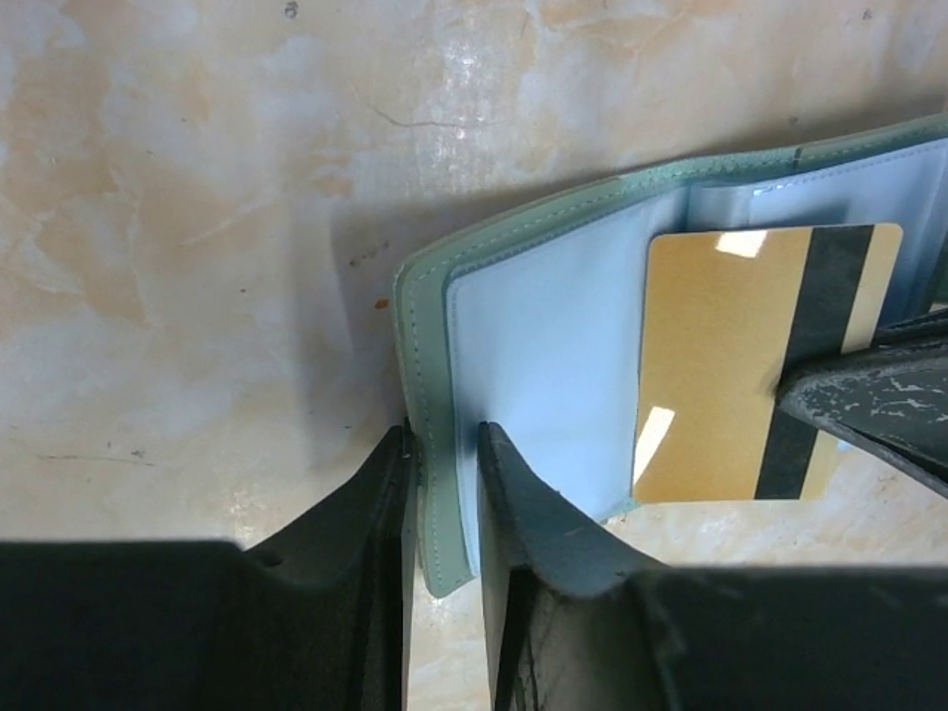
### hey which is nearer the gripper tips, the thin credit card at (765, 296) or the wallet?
wallet

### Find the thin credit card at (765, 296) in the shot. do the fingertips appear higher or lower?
lower

